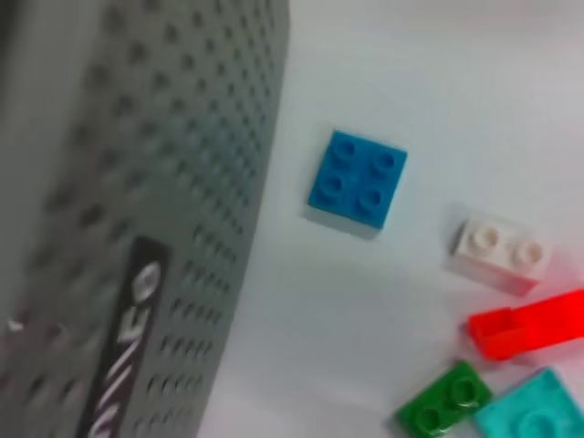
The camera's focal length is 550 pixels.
Tell me the width of the blue block at pixel [357, 180] in the real world. I need it in centimetres.
Answer: 3.0cm
The blue block at pixel [357, 180] is how far from the camera? I need it in centimetres.
Answer: 21.6cm
